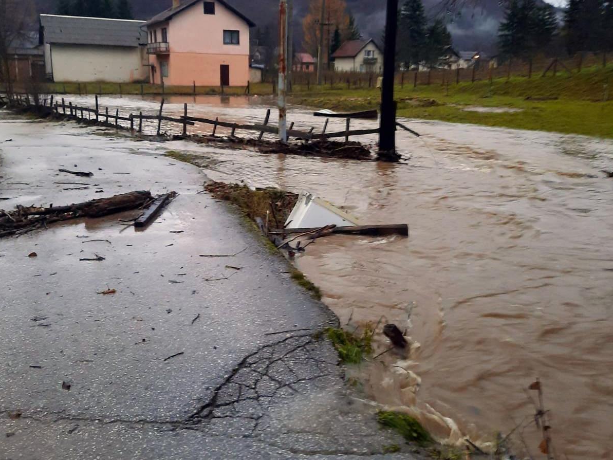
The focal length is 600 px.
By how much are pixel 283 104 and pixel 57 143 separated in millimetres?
6773

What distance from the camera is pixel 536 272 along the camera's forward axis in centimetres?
726

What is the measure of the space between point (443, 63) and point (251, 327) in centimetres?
7272

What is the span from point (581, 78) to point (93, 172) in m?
30.3

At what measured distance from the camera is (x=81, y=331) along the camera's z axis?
4.84m

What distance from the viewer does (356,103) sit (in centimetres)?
3897

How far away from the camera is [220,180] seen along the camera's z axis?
1243 centimetres

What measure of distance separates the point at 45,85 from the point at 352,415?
126 feet

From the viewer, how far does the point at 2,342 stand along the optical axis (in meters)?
4.65

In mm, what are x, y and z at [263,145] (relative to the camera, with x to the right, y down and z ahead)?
(-1289, -2546, 18265)

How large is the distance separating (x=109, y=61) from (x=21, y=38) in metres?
8.93

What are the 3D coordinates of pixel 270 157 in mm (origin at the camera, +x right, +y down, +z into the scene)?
(-1010, -2005, 16734)

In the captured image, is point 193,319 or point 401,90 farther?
point 401,90

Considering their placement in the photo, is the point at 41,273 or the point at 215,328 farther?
the point at 41,273

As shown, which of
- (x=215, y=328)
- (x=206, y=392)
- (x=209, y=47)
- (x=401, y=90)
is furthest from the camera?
(x=209, y=47)

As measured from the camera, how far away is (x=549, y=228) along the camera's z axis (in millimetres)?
9447

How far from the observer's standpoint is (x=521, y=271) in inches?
287

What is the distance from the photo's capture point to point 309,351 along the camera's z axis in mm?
4516

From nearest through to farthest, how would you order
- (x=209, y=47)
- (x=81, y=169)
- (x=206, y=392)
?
1. (x=206, y=392)
2. (x=81, y=169)
3. (x=209, y=47)

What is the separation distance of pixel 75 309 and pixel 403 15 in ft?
206

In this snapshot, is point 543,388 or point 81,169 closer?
point 543,388

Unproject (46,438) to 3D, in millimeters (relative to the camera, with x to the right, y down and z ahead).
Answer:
(-1485, 1189, 3452)

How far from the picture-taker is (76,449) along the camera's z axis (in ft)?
11.0
